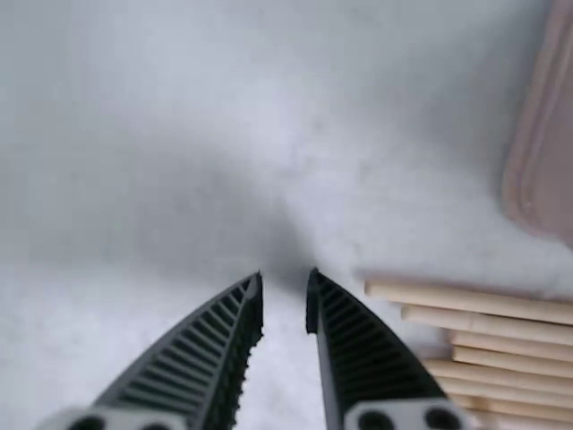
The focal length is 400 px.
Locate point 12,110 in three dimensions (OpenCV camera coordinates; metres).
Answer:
(-0.082, -0.032, 0.122)

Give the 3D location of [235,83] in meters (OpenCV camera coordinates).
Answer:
(-0.015, -0.038, 0.118)

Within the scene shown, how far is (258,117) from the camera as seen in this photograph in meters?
0.120

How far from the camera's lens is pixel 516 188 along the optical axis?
120 mm

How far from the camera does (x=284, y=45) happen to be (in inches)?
4.51

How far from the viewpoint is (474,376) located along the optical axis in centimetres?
12.9

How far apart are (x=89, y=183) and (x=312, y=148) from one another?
0.229 feet

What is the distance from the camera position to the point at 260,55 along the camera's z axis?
115 mm

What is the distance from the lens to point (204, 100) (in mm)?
119

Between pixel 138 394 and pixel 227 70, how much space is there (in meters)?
0.086

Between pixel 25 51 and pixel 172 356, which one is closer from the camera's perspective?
pixel 172 356

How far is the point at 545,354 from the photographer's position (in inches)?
4.99

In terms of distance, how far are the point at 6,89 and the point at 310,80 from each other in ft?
0.296

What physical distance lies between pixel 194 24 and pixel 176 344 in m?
0.086

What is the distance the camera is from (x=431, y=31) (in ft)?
0.369

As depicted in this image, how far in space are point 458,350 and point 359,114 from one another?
0.266 feet

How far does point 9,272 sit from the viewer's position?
5.29 inches

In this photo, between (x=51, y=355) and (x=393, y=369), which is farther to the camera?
(x=51, y=355)

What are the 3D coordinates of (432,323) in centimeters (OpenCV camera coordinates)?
(4.6, 3.4, 12.7)

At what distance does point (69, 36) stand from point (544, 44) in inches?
5.22
